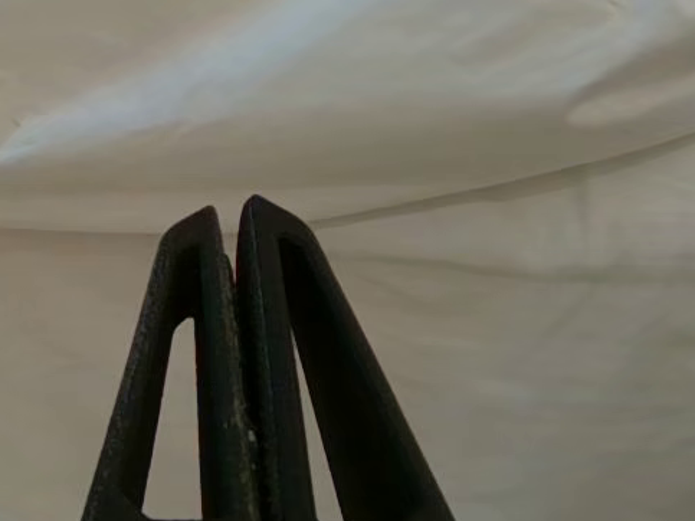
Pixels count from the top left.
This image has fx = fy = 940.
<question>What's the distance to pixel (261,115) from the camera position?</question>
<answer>340 mm from the camera.</answer>
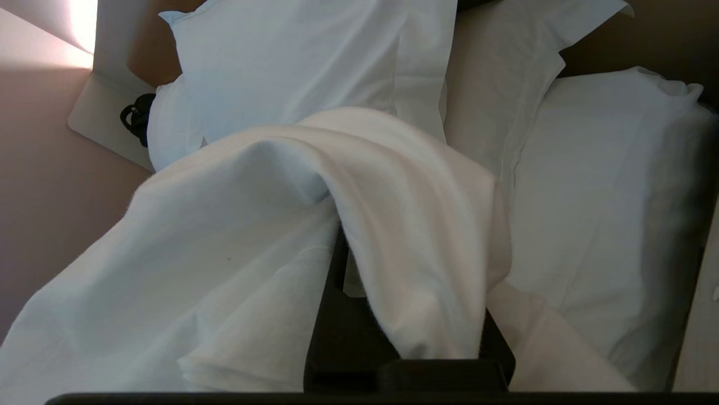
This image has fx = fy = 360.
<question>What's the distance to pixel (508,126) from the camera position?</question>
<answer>427 mm from the camera.</answer>
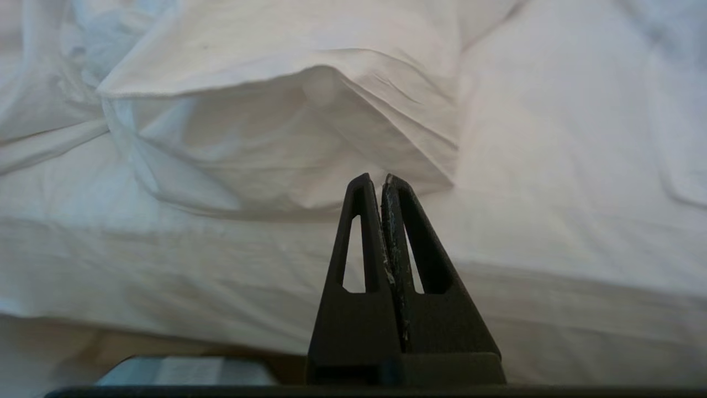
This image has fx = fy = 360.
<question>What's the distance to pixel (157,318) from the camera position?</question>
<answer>479 mm from the camera.</answer>
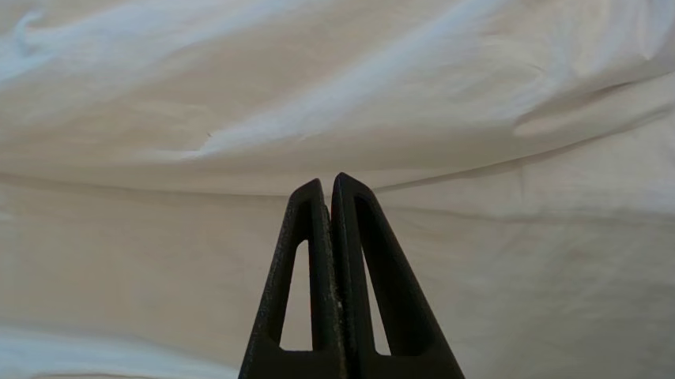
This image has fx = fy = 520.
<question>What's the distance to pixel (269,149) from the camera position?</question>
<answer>345 mm from the camera.</answer>
